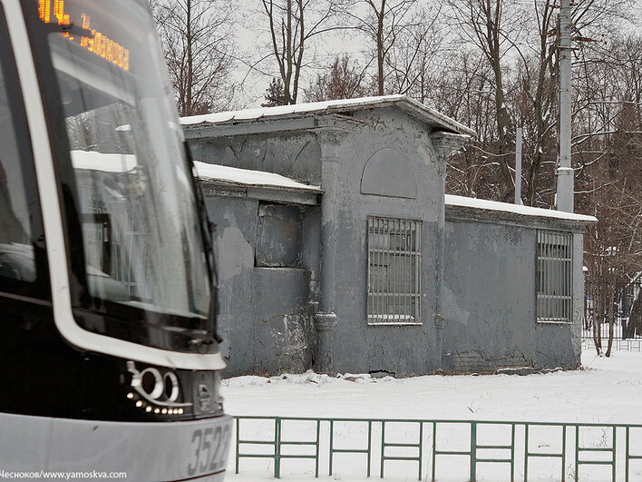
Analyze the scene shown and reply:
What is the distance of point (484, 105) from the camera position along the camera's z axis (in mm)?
39729

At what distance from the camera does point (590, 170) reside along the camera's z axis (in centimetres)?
3908

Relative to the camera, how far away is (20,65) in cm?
380

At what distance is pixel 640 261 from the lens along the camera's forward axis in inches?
1472

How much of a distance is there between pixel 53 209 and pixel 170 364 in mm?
720

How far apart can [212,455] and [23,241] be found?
1188 millimetres

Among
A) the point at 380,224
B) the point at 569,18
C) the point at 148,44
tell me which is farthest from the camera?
the point at 569,18

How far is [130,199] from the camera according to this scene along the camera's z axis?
13.9 ft

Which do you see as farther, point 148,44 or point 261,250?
point 261,250

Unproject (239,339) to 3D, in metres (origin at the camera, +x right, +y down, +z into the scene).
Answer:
(-1.07, 1.29, 14.03)

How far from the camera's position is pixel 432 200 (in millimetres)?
16941

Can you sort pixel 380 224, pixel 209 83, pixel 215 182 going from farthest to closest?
1. pixel 209 83
2. pixel 380 224
3. pixel 215 182

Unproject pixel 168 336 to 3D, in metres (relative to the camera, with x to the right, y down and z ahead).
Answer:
(-0.58, 0.36, 4.06)

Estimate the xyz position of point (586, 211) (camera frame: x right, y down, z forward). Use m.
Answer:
(9.67, -1.06, 38.86)

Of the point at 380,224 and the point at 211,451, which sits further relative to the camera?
the point at 380,224

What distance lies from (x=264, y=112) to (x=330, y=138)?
3.85 feet

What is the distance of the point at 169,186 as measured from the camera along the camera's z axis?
4.47m

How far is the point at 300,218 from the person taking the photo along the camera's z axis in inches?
603

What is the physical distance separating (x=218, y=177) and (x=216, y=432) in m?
9.54

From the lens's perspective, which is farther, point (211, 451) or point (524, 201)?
point (524, 201)

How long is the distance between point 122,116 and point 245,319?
9.88 metres

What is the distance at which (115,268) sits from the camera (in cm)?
398

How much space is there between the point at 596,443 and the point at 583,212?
30.6 metres
